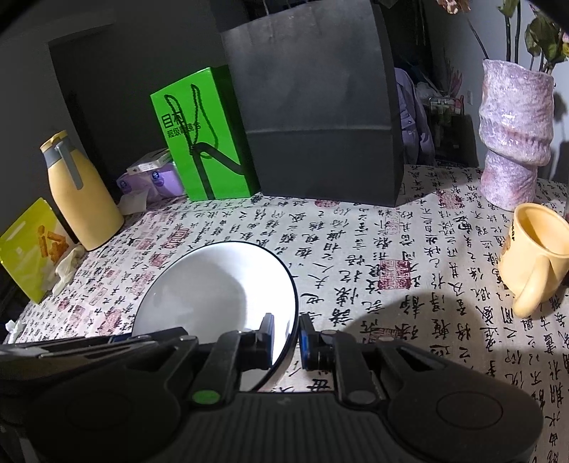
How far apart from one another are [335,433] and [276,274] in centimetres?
11.3

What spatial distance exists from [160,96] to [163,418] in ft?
1.858

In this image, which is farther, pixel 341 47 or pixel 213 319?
pixel 341 47

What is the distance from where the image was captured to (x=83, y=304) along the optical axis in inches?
15.51

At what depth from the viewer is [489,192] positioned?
339mm

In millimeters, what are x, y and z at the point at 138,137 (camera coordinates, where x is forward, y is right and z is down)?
(2663, -1811, -1477)

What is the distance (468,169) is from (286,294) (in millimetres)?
504

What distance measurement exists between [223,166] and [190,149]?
0.273 feet

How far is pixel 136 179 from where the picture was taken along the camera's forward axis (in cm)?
60.9

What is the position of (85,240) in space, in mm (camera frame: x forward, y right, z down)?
(539, -516, -42)

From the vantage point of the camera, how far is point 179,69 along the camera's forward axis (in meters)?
2.184

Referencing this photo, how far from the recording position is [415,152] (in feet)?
2.984

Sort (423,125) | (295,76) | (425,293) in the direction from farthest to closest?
(423,125) → (295,76) → (425,293)

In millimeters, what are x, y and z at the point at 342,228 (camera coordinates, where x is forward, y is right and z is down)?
(381, 84, -42)

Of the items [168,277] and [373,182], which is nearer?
[168,277]

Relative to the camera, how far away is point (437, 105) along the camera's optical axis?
51.99 inches

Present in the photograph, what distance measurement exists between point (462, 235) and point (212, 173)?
46.8 centimetres

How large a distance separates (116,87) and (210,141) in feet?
10.233

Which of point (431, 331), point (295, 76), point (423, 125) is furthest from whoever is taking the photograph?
point (423, 125)

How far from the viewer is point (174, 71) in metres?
2.194

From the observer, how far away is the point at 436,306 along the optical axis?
9.74 inches

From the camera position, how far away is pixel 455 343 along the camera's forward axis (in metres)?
0.209

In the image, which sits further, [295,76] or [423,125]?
[423,125]
